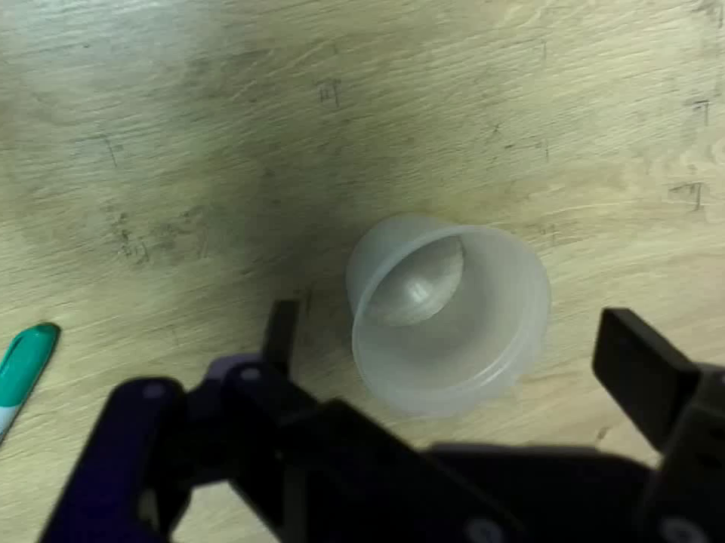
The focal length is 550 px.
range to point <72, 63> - 27 centimeters
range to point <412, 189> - 36 centimeters
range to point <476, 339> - 37 centimeters
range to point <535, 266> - 32 centimeters
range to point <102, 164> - 29 centimeters
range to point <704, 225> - 44 centimeters
